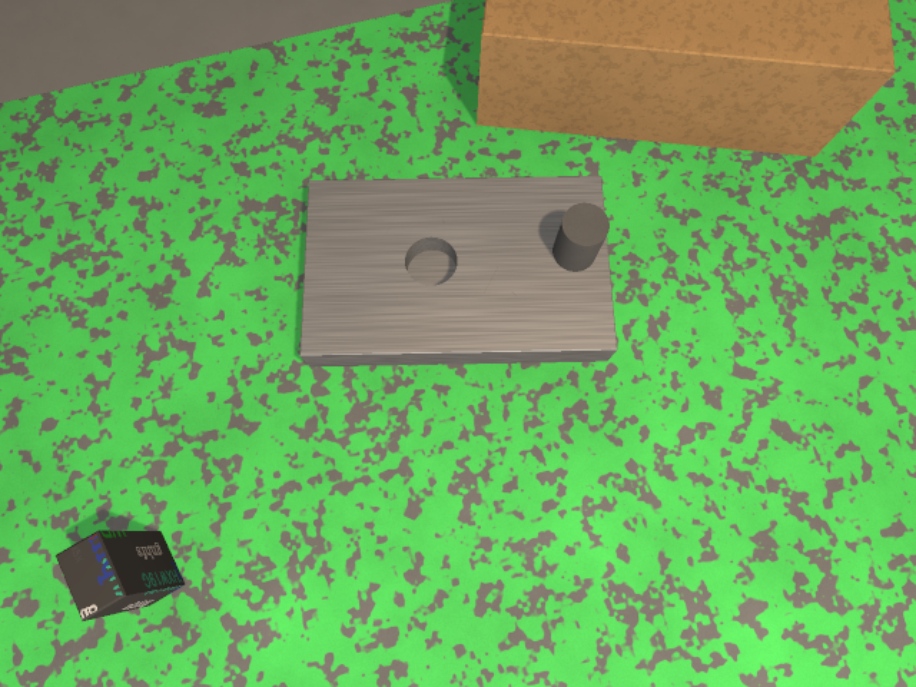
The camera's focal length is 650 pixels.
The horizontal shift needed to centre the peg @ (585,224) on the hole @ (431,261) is 7.4 cm.
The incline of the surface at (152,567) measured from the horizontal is 90°.
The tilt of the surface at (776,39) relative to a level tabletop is 0°.
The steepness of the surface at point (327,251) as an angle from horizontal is 0°.
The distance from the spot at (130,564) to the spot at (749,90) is 36.4 cm.
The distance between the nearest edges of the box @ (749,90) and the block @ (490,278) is 3.9 cm.
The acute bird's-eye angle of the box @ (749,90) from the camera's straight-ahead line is 85°.
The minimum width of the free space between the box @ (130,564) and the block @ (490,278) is 10.6 cm.
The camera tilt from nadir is 16°.
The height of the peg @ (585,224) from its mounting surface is 3.1 cm.
